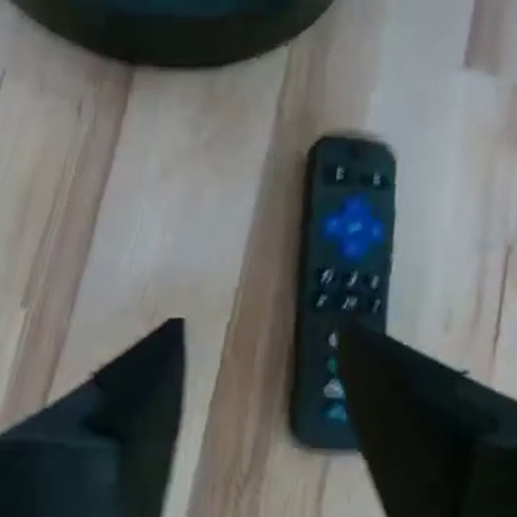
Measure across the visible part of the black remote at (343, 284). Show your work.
Physical size ≈ 14.8 cm
Edge pixels: (331, 448), (354, 137)
Apparent size = √((354 - 331)² + (448 - 137)²) = 312 px
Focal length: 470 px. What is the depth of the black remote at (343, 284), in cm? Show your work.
Distance from the camera = focal length · physical size / apparent size = 470 · 14.8 / 312 = 22.3 cm
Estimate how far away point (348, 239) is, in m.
0.221
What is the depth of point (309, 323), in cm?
21.6
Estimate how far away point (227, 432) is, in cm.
22.8
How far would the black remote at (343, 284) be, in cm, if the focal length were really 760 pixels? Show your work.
Distance from the camera = focal length · physical size / apparent size = 760 · 14.8 / 312 = 36.1 cm
